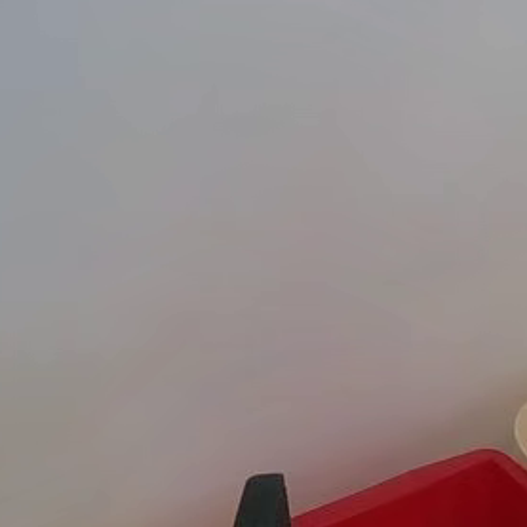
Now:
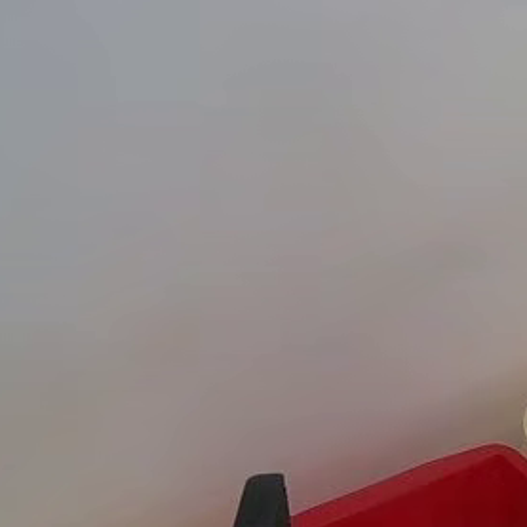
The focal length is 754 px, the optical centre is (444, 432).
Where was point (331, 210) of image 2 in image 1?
[323, 216]
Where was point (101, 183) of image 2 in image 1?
[93, 191]
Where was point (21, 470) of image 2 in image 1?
[14, 476]
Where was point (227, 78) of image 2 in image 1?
[218, 87]
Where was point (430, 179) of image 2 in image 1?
[421, 186]
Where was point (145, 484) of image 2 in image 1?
[138, 489]
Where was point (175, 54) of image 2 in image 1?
[167, 63]
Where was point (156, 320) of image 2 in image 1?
[149, 326]
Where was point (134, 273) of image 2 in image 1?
[126, 279]
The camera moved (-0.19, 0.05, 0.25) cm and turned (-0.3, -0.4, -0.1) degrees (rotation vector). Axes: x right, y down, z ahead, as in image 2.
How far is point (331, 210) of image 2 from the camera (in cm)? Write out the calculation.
In image 1: (323, 216)
Lens distortion: small
Without the rotation = (323, 216) rotated by (0.3, 0.4, 0.1) degrees = (329, 212)
Disparity in x = 329 - 331 = -2 px, too small to triangulate
Depth: about 37.8 cm
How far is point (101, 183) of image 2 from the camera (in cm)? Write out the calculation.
In image 1: (93, 191)
Lens distortion: small
Without the rotation = (93, 191) rotated by (0.3, 0.4, 0.1) degrees = (99, 187)
Disparity in y = 187 - 183 = 4 px, too small to triangulate
Depth: about 31.1 cm
